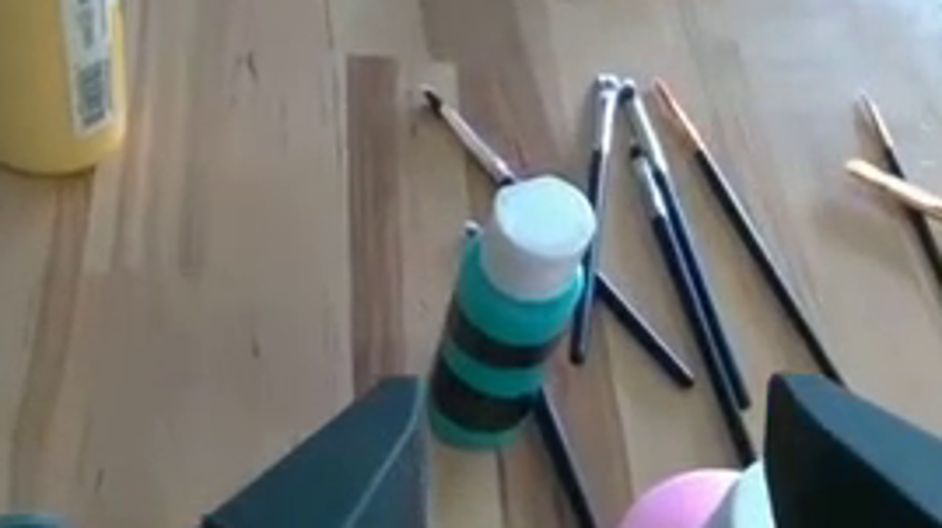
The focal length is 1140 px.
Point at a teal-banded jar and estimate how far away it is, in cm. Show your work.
Location: (523, 257)
Endpoints: (454, 299), (566, 328)
Size in pixels = √((566 - 454)² + (328 - 299)²) = 116 px
True size ≈ 3.1 cm
Distance from the camera = focal length × true size / size in pixels = 1140 × 3.1 / 116 = 30.5 cm
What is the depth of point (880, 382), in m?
0.408
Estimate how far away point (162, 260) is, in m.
0.377
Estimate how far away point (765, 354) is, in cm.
40.5
